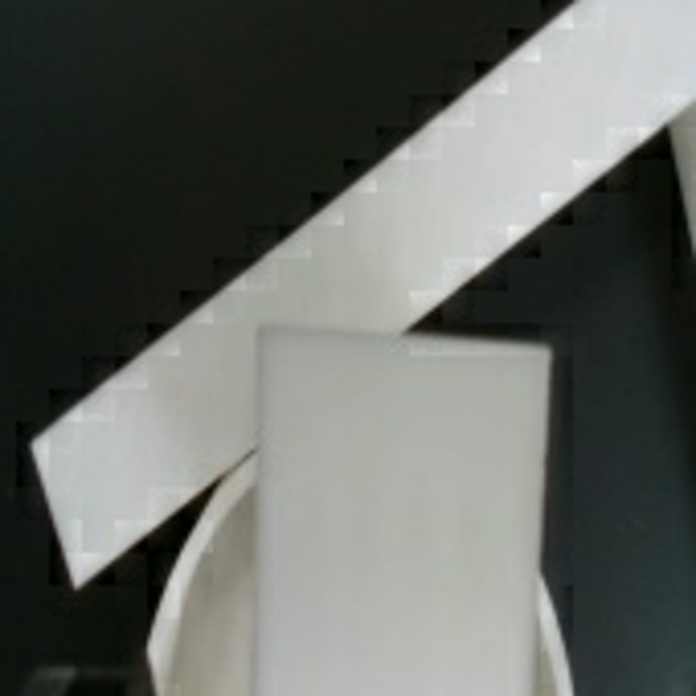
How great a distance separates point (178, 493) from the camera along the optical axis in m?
0.14

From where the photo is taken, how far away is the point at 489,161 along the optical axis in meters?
0.14

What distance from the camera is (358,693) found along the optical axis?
80 millimetres

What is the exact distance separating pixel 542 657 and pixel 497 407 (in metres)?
0.09

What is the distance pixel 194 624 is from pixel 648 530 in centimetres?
12.0

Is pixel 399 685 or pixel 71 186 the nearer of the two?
pixel 399 685

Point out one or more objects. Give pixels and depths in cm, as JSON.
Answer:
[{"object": "leg", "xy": [399, 579], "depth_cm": 7.8}, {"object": "seat", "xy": [194, 669], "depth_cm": 16.6}]

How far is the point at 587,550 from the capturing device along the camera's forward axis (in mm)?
171

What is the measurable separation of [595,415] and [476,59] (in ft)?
0.20

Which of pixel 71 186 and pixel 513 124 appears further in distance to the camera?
pixel 71 186

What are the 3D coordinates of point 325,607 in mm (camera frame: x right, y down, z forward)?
(-3, 18, 79)

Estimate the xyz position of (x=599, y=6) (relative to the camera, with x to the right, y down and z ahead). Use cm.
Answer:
(5.2, -4.0, 13.3)

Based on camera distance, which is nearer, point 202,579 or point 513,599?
point 513,599

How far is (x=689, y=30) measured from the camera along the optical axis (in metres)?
0.13

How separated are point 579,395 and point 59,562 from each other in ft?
0.46

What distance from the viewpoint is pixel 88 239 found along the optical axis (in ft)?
0.56

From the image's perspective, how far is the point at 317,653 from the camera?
0.261 ft

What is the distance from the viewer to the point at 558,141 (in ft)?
0.44
